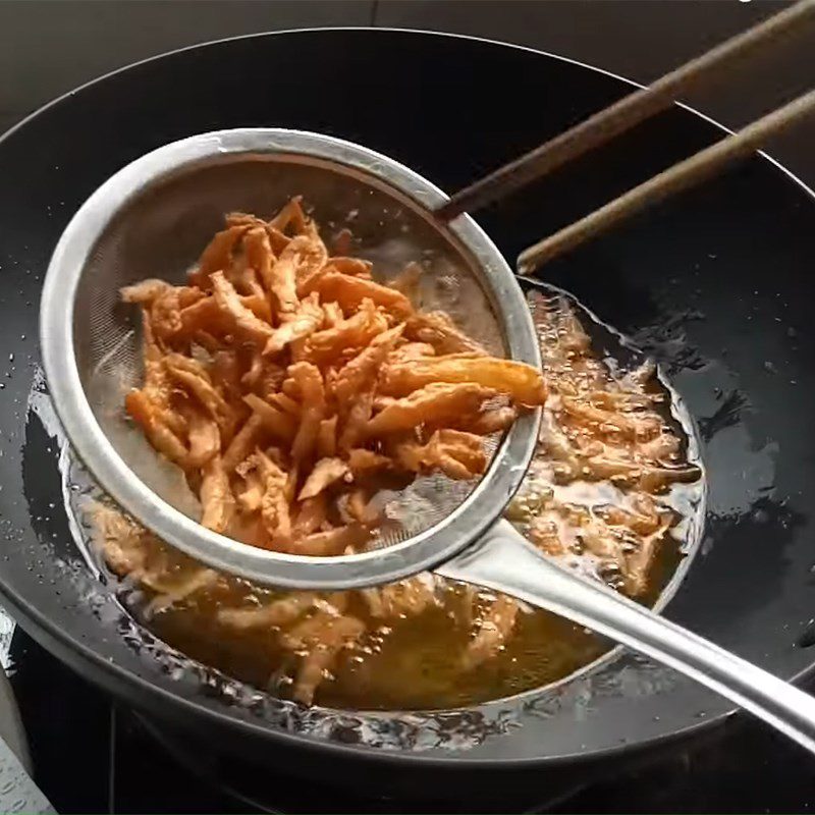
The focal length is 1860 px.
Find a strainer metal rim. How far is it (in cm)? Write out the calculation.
Pixel: (170, 515)
Edges: (72, 218), (488, 524)
Span in the image = √((488 - 72)² + (524 - 218)²) = 516 px
Actual span ≈ 14.1 cm
Depth = focal length × actual span / span in the image = 1860 × 14.1 / 516 = 50.8 cm
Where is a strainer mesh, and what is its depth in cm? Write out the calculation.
Pixel: (183, 238)
Edges: (76, 296), (486, 296)
Span in the image = 486 - 76 = 410 px
Actual span ≈ 12.2 cm
Depth = focal length × actual span / span in the image = 1860 × 12.2 / 410 = 55.3 cm
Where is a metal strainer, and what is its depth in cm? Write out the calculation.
Pixel: (167, 248)
Edges: (65, 235), (530, 447)
Span in the image = √((530 - 65)² + (447 - 235)²) = 511 px
Actual span ≈ 14.7 cm
Depth = focal length × actual span / span in the image = 1860 × 14.7 / 511 = 53.5 cm
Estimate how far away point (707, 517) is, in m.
0.559
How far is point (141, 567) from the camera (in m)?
0.515
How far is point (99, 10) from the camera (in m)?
0.610
